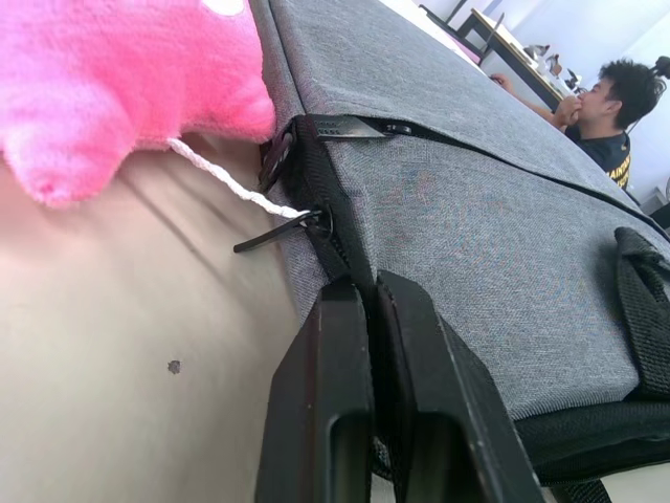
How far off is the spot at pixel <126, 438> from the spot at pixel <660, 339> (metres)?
about 0.158 m
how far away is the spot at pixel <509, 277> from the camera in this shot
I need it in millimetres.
about 119 mm
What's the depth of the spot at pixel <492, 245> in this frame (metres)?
about 0.124 m
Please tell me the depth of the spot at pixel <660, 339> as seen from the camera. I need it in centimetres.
about 13.3 cm
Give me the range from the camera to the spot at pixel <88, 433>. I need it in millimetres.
about 78 mm
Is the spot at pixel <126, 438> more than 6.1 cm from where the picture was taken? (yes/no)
yes
